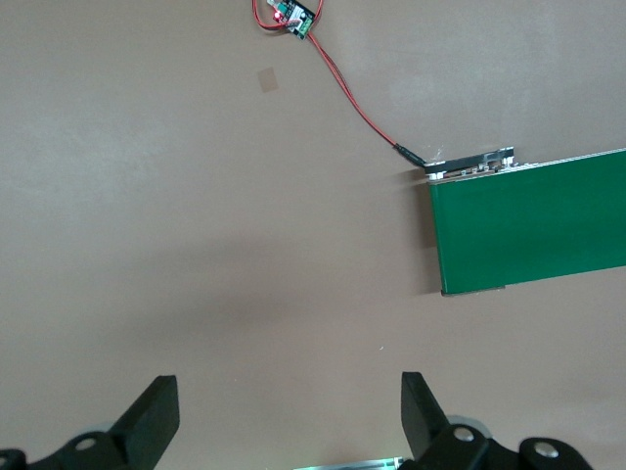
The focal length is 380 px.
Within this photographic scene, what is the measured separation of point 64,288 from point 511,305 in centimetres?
71.1

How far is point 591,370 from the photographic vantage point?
594 mm

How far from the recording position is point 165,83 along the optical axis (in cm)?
53.4

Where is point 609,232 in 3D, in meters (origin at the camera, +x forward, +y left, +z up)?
(0.476, -0.372, 0.009)

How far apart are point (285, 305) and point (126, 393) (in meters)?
0.33

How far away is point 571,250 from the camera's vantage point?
48.3 cm

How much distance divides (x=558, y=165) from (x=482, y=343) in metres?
0.29

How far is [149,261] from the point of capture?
1.948 ft

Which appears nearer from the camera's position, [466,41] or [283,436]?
[466,41]

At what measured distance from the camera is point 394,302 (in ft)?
1.93

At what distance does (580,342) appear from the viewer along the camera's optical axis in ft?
1.92

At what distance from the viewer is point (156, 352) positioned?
62.8cm

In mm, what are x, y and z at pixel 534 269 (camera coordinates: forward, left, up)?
(491, -285, -40)

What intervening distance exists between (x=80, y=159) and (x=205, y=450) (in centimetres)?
52.9

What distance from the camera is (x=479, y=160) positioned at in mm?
485

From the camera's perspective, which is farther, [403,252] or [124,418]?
[403,252]

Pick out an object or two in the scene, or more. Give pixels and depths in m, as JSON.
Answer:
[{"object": "long dark-green belt", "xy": [532, 220], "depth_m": 0.479}, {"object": "small circuit board", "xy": [298, 18], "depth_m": 0.498}]
